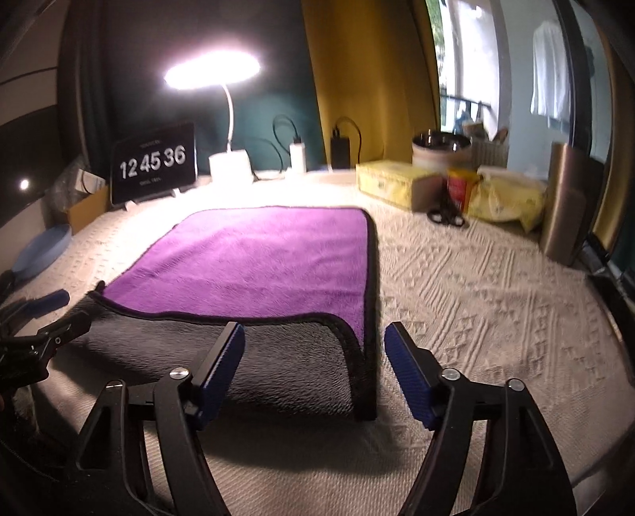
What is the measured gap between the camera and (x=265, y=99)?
0.438m

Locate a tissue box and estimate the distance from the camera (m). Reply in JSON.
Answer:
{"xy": [391, 182], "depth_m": 0.344}

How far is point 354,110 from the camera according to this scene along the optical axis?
0.445 meters

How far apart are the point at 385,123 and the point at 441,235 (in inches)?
11.70

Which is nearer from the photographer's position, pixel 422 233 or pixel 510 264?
pixel 510 264

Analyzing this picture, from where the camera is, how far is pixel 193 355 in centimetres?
13.4

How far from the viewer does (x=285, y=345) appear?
148 mm

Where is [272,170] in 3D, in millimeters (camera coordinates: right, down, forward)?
(-98, -210, 544)

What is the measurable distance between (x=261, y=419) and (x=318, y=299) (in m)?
0.106

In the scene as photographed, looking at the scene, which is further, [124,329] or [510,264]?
[510,264]

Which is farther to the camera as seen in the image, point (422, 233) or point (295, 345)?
point (422, 233)

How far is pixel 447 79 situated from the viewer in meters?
1.577

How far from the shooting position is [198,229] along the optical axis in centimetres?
32.0

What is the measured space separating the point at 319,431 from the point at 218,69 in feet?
1.563

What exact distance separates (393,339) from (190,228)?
12.68 inches

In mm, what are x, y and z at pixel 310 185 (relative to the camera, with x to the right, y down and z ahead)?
(-7, -145, 459)

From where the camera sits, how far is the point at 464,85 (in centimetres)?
158.1

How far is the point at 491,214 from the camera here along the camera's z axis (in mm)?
277

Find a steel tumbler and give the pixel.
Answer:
(565, 206)
